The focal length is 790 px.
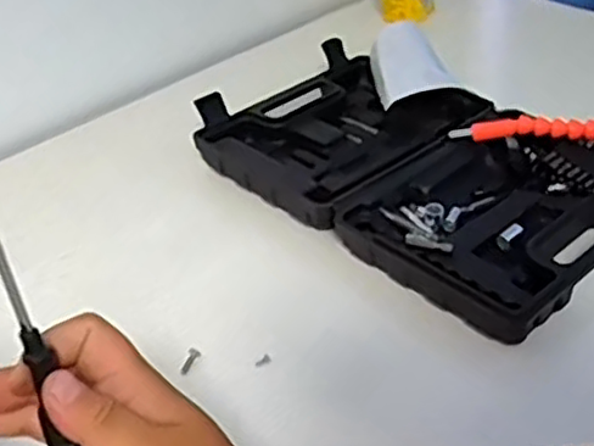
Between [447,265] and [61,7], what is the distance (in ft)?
3.280

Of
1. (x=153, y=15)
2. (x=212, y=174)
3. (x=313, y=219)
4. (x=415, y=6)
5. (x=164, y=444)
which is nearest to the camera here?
(x=164, y=444)

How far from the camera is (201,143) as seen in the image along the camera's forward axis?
0.677 meters

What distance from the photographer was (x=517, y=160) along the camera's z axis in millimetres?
641

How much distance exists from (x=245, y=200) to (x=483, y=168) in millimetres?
199

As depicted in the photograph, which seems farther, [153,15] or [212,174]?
[153,15]

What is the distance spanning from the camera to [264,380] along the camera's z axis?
492 millimetres

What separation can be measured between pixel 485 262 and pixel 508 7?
1.968 feet

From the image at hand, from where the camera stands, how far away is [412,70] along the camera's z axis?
2.401 feet

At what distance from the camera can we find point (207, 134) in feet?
2.249

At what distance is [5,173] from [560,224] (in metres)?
0.499

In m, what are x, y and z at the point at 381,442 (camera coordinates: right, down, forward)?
(0.048, 0.124, 0.444)

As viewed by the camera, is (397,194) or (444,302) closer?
(444,302)

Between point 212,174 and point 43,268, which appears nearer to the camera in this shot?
point 43,268

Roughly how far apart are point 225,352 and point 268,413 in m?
0.057

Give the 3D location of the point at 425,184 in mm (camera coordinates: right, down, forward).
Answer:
(100, -30, 607)

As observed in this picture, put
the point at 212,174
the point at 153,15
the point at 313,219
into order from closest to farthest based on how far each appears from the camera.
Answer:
1. the point at 313,219
2. the point at 212,174
3. the point at 153,15

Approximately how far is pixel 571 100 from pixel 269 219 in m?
0.612

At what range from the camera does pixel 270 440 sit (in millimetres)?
463

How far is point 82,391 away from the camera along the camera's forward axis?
30.9cm

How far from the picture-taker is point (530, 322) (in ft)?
1.558

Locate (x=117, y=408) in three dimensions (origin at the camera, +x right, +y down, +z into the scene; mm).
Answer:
(-70, 73, 312)

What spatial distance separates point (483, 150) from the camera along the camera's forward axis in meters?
0.645
